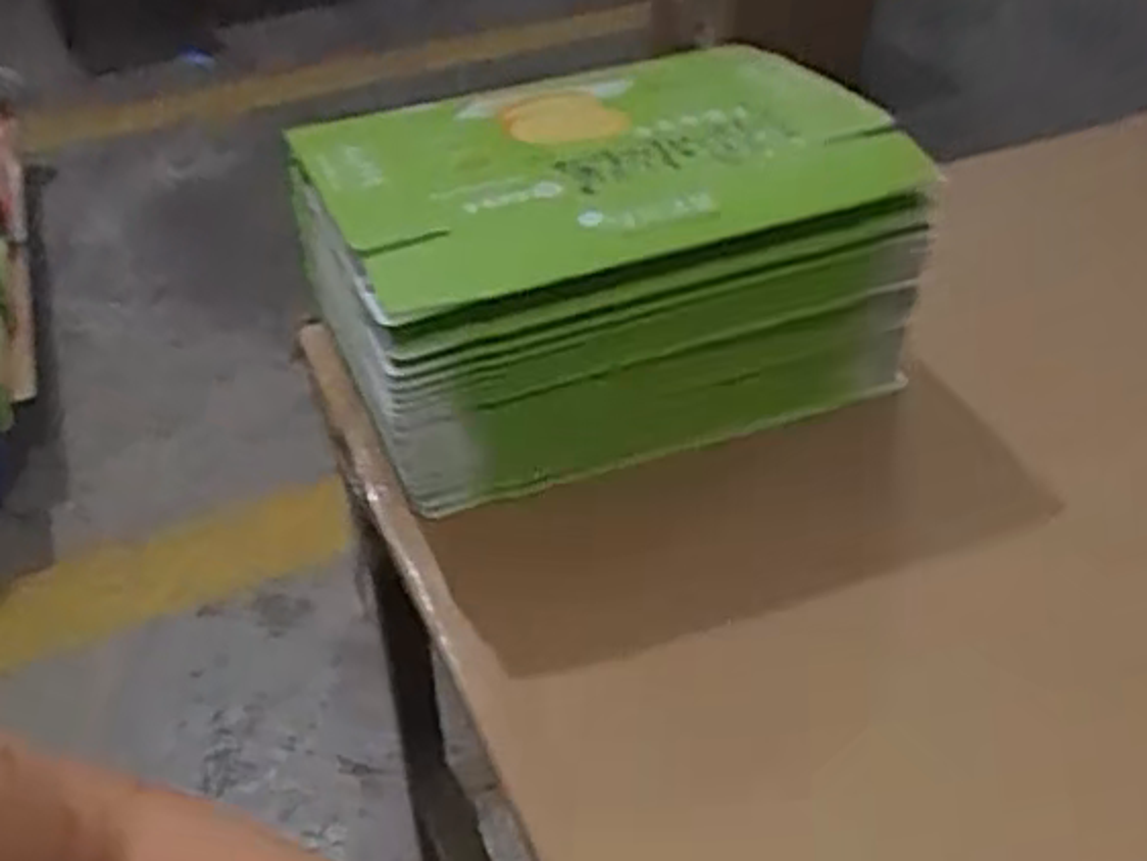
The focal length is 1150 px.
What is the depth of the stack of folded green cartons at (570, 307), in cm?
63.4
